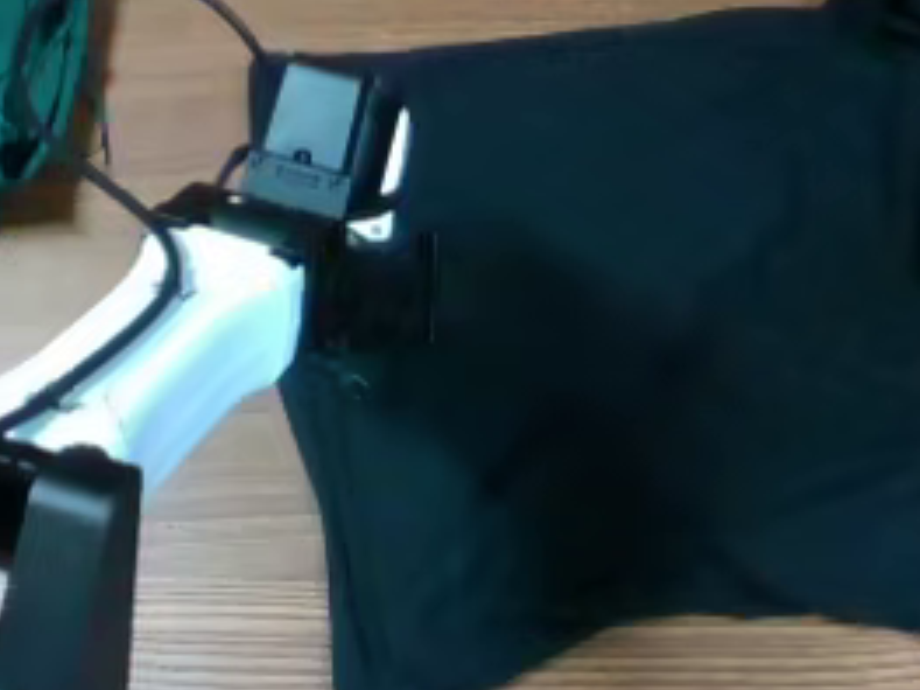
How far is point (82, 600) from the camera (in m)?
0.48
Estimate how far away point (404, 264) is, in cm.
84.1
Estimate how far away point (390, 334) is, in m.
0.84
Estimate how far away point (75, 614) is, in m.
0.48
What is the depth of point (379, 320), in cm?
84.4
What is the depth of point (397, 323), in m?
0.84
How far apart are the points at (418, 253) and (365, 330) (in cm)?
4.9
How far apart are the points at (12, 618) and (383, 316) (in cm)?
39.3
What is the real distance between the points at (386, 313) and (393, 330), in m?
0.01
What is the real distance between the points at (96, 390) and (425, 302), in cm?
32.9
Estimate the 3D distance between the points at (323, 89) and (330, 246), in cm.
8.4
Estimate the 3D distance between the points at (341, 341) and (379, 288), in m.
0.04
